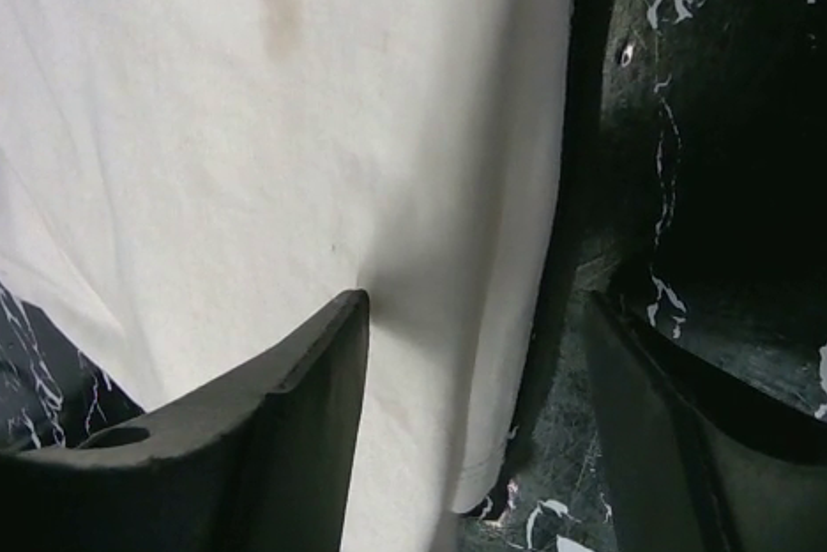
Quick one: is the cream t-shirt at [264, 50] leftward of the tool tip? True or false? true
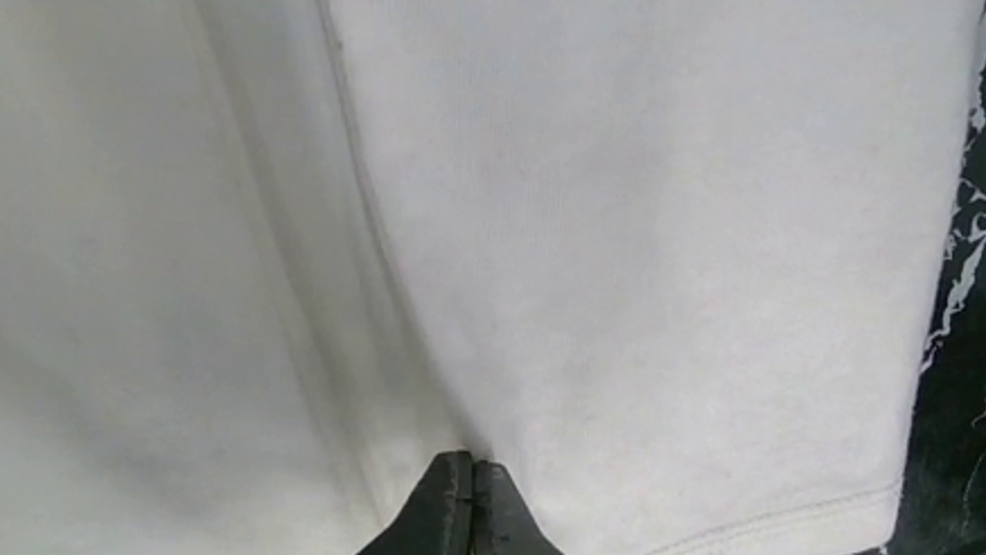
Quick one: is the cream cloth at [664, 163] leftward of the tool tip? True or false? false
